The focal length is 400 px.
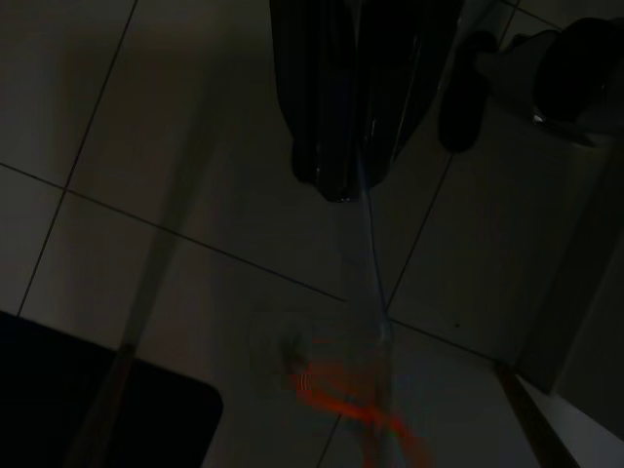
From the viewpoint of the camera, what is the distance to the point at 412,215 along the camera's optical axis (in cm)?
64.9

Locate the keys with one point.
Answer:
(341,384)

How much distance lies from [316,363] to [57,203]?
50.8 centimetres

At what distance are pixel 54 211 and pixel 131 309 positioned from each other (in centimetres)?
20.5

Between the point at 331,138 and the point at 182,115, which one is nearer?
the point at 331,138

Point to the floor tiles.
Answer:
(118, 146)

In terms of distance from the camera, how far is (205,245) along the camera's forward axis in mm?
662

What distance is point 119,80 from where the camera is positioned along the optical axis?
0.635m

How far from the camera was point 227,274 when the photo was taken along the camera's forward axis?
66.7 cm

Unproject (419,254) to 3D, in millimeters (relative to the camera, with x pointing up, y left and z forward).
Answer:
(-42, -179, 658)

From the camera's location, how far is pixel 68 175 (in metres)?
0.645

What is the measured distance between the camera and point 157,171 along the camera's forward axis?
2.124ft

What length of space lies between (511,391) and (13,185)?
34.23 inches

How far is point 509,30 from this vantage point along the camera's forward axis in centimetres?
58.4

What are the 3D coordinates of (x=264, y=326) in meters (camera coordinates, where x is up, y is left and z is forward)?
(-0.165, 0.081, 0.674)

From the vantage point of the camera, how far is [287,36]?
2.76 inches

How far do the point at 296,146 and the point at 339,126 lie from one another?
16 millimetres

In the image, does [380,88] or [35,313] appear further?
[35,313]
